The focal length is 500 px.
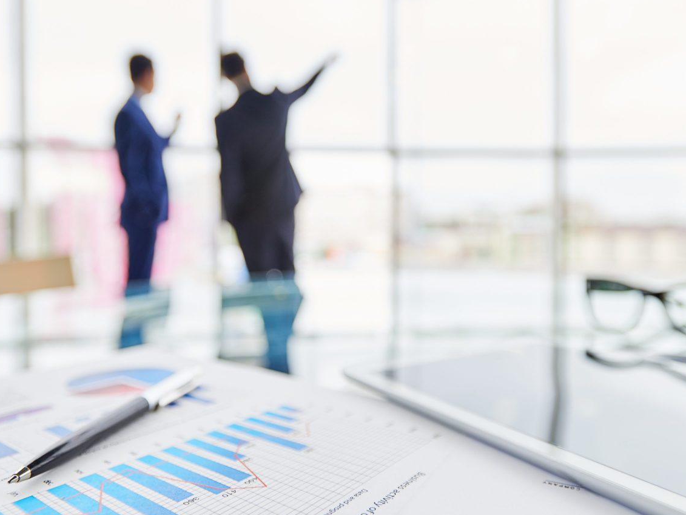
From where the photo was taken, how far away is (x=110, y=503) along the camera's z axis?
0.28 metres

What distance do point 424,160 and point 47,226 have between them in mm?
2356

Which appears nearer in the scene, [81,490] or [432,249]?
[81,490]

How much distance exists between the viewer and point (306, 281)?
1396 mm

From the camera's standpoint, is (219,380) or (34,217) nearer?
(219,380)

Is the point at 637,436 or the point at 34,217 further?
the point at 34,217

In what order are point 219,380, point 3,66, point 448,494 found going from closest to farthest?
point 448,494
point 219,380
point 3,66

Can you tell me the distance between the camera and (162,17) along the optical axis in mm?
3053

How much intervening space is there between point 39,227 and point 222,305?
245cm

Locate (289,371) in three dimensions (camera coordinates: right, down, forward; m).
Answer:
(-0.07, 0.14, 0.63)

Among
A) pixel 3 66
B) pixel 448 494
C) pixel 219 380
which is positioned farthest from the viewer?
pixel 3 66

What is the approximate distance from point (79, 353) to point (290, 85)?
8.89 ft

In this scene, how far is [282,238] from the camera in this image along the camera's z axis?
2344 mm

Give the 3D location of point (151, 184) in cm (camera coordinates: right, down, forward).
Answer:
(-89, -34, 239)

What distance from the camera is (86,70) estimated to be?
3010mm

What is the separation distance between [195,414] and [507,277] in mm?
2238

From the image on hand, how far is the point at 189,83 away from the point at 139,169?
3.33ft

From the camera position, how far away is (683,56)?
308cm

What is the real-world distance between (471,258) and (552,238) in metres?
0.56

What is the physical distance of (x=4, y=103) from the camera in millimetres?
2829

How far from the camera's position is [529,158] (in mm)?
3163

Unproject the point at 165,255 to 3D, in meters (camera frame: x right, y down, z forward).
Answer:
(-1.15, -0.02, 3.34)

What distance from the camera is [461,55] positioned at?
11.0 ft
